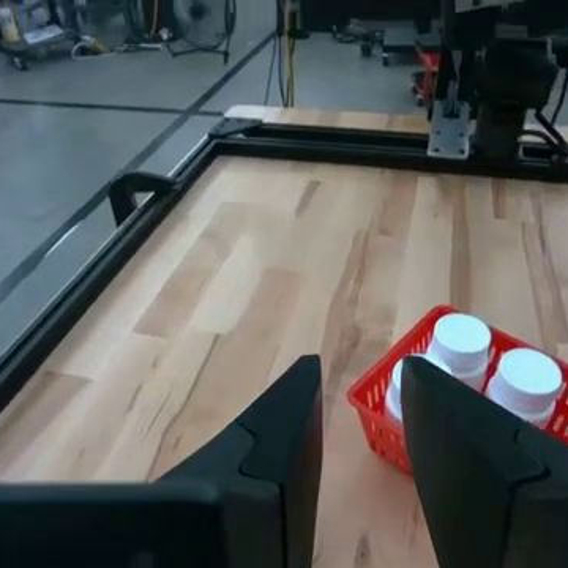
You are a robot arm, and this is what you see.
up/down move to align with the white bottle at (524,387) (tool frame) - Down: 97 mm.
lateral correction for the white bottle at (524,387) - Right.
